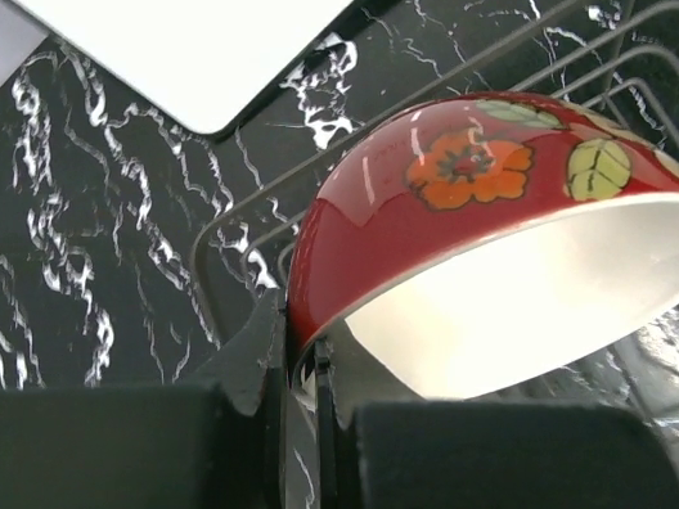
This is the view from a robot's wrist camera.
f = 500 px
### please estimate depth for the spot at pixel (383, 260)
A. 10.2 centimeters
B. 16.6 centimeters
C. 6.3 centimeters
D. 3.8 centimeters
A.

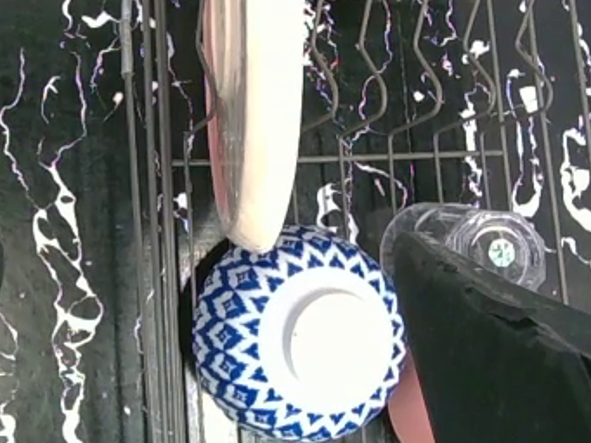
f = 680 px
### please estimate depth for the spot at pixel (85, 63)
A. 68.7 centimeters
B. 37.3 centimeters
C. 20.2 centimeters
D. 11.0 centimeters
B.

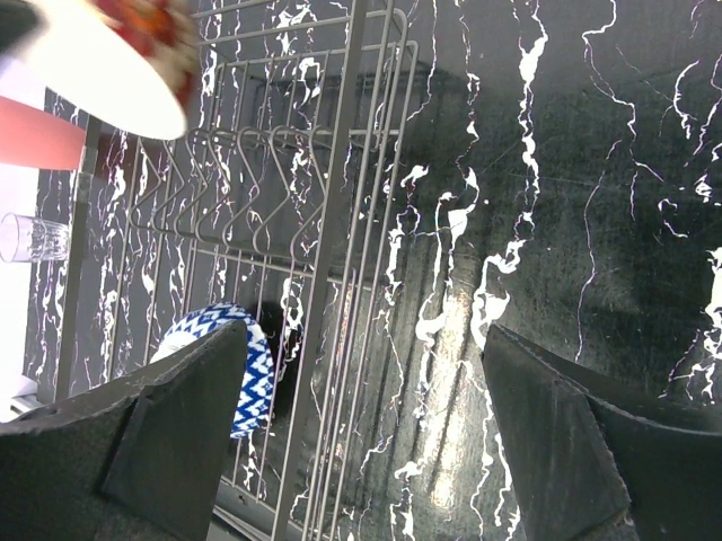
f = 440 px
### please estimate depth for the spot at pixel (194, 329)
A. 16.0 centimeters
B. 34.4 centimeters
B.

